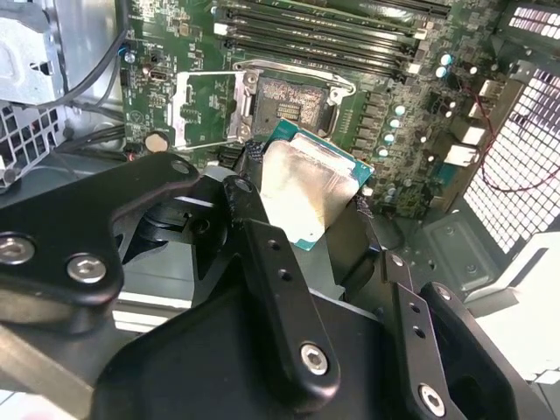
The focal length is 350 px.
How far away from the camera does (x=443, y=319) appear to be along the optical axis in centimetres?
10.1

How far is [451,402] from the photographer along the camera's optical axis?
0.066m

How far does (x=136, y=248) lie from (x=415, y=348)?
0.257 feet

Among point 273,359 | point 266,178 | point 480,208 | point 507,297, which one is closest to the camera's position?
point 273,359

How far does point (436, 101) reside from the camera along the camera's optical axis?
285 mm

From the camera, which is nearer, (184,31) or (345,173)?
(345,173)

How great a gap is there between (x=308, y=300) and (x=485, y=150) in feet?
0.893

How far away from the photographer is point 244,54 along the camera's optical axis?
27.5cm

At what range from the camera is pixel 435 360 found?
76 mm

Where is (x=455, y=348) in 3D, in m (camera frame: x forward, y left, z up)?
(0.095, -0.049, -0.039)

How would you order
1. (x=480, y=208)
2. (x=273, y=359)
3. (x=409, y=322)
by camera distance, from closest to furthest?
(x=273, y=359), (x=409, y=322), (x=480, y=208)

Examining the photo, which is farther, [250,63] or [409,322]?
[250,63]

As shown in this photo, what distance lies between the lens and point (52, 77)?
0.689 ft

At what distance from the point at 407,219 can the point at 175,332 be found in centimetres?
33.7

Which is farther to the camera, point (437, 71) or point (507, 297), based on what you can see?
point (437, 71)

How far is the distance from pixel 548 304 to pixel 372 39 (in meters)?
0.229

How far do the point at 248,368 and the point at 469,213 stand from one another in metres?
0.285

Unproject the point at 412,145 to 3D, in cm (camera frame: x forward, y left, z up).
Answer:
(31.7, -12.3, 5.7)

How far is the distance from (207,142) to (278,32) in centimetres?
11.3

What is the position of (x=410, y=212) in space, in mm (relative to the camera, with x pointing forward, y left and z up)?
(360, -138, -4)

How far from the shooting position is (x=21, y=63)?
0.203m

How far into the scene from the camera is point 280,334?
0.063 m

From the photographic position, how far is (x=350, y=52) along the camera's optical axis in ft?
0.890
